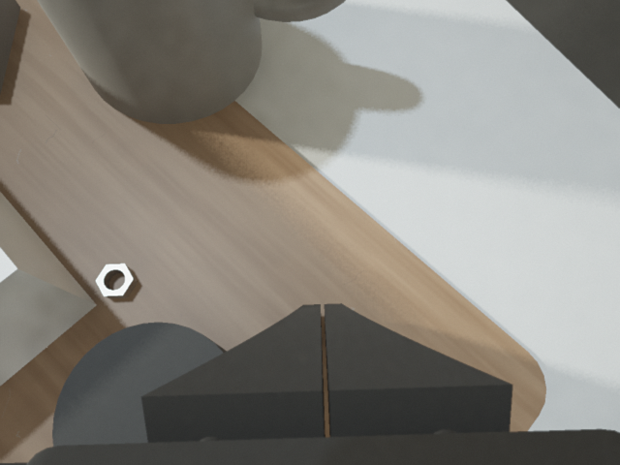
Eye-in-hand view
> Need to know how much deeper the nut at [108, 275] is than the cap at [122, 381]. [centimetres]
3.7 centimetres
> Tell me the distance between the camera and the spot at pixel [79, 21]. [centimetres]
12.6 centimetres
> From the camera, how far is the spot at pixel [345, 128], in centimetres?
17.3 centimetres
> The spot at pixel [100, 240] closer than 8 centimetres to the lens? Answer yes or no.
No
